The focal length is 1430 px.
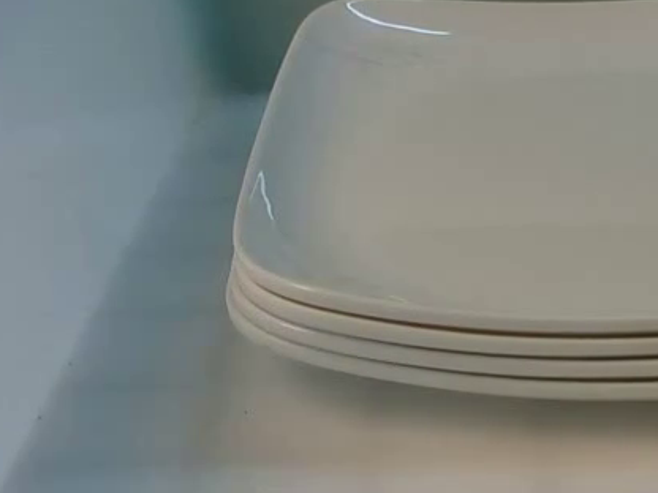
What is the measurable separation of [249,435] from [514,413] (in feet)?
0.245

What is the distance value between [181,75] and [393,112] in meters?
0.110

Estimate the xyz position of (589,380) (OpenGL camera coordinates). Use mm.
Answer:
(67, -35, -369)

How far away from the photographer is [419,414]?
408 mm

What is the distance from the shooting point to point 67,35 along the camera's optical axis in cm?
48.8

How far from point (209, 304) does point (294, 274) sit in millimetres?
74

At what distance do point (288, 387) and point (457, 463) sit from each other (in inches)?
2.53

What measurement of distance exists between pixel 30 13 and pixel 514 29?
18.5cm

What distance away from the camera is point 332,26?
0.554 meters

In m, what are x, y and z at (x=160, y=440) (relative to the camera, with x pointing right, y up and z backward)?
(-0.046, -0.054, -0.412)

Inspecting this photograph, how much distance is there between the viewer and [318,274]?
41.8 cm

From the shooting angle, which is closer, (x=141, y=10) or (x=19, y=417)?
(x=19, y=417)

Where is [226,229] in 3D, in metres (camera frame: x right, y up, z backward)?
(-0.035, 0.005, -0.518)

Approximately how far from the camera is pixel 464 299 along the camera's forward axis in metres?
0.409

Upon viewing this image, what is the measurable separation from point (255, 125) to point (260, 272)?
0.209m

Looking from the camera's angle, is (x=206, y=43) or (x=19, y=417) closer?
(x=19, y=417)

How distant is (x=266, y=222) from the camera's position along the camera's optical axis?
1.459 ft

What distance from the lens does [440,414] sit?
0.407 metres

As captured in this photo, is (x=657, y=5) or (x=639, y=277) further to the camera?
(x=657, y=5)

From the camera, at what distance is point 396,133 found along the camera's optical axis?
1.651 ft

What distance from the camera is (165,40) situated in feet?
1.889
